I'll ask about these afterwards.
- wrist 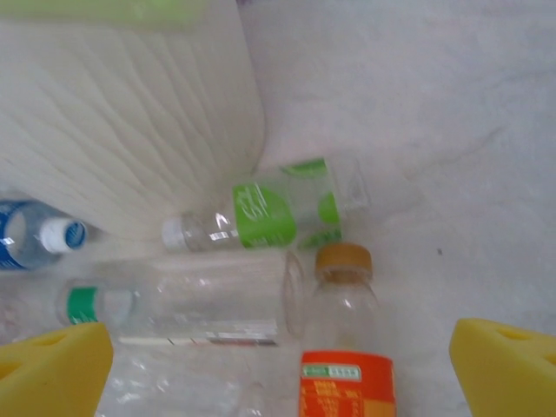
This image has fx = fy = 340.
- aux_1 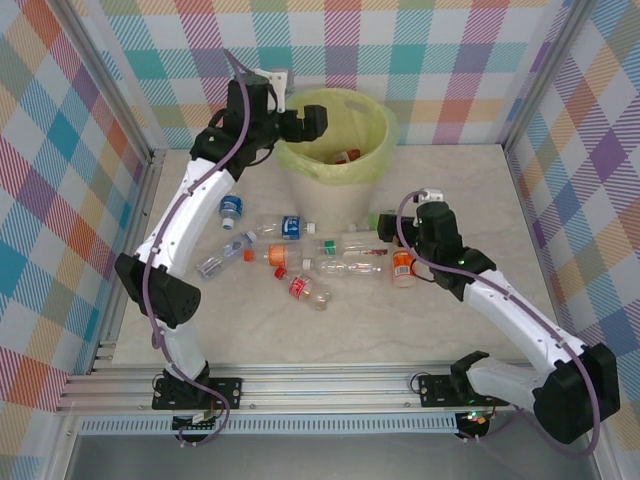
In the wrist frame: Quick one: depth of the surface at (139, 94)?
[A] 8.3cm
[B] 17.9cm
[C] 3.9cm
[B] 17.9cm
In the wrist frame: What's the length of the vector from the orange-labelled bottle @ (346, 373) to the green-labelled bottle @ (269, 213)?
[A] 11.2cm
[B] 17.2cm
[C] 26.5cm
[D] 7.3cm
[A] 11.2cm
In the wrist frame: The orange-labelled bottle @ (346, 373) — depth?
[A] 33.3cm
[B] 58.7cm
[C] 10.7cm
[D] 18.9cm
[D] 18.9cm
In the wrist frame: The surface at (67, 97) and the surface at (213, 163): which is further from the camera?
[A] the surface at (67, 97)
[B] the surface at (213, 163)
[B] the surface at (213, 163)
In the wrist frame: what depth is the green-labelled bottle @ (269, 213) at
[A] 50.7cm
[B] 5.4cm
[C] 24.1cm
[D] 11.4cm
[C] 24.1cm
